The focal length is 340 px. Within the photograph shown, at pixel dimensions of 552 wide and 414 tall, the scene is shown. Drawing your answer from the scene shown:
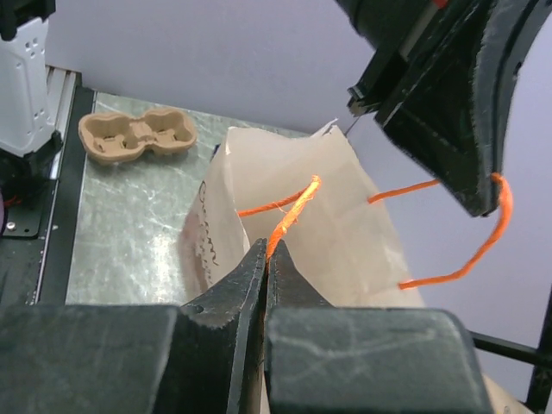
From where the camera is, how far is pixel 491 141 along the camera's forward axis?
18.4 cm

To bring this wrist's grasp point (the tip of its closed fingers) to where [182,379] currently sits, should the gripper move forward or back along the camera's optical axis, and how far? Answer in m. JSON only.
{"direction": "back", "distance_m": 0.113}

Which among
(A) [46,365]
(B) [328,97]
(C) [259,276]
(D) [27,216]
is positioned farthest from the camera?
(B) [328,97]

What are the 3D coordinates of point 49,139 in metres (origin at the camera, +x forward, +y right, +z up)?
(0.486, -0.337, 0.095)

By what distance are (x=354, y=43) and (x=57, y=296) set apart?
30.50 inches

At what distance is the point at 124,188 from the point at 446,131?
0.607m

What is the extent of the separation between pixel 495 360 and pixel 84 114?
926mm

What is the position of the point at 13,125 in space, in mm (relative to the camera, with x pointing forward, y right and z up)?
(421, -338, 100)

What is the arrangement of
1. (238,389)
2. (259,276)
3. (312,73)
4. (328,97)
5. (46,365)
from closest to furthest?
(46,365)
(238,389)
(259,276)
(312,73)
(328,97)

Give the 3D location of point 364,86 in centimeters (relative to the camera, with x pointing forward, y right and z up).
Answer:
(20.3, 4.9, 7.1)

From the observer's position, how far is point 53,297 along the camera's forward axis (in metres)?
0.512

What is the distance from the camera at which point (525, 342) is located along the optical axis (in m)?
0.600

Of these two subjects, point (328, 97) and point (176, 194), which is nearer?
point (176, 194)

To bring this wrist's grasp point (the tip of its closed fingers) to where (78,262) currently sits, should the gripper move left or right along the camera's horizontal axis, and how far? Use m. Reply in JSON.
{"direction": "left", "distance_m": 0.328}

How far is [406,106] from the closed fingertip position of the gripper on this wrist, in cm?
12.2

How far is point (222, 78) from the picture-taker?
800 mm

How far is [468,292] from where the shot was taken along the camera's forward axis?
700 mm

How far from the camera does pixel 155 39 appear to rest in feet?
2.255

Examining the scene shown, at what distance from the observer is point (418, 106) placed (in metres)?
0.198

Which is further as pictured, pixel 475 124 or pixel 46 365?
pixel 475 124

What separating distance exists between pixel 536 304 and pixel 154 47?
0.879 metres

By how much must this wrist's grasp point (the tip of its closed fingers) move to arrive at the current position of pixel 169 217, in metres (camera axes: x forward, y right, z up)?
(0.513, -0.215, -0.006)

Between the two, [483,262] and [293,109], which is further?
[293,109]

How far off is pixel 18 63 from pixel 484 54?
0.425m

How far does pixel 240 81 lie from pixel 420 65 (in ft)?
2.296

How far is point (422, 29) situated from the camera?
166 mm

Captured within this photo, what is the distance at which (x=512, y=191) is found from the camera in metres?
0.638
